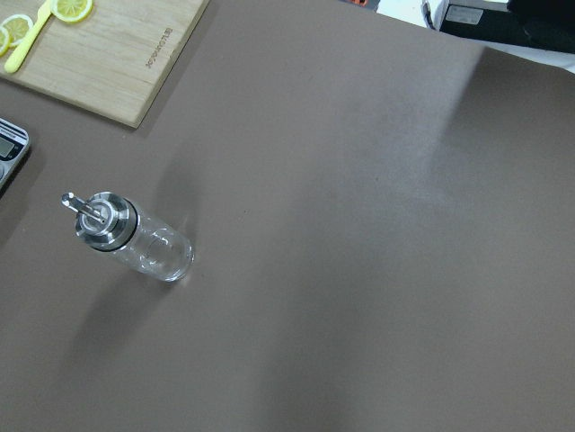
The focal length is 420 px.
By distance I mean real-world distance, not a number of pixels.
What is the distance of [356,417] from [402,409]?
50 mm

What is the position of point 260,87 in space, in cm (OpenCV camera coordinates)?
(-3.9, -17.8, 58.3)

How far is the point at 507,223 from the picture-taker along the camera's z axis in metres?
0.50

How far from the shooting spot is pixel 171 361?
49.0cm

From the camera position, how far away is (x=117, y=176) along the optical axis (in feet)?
1.85

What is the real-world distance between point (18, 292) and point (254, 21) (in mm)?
495

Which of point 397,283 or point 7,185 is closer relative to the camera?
point 397,283

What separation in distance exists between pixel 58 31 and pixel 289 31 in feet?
1.15

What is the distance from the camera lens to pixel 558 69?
54.7 cm

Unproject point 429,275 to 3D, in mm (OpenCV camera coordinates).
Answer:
(166, 72, 490)

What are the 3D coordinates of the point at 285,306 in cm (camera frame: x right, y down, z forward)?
(-0.4, 10.9, 49.6)

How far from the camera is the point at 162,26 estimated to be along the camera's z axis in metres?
0.61

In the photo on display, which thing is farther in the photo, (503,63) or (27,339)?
(503,63)

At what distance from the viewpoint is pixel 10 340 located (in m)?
0.52

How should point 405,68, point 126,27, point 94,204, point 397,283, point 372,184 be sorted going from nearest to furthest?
point 94,204
point 397,283
point 372,184
point 405,68
point 126,27

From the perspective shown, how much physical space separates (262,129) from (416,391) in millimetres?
373

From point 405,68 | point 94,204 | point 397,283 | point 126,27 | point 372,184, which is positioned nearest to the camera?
point 94,204

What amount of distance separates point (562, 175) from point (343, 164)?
0.876ft

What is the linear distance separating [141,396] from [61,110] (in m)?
0.42

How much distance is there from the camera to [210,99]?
58.6 cm

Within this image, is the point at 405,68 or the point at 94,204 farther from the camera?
the point at 405,68

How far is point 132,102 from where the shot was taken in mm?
578

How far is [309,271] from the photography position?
1.656 feet
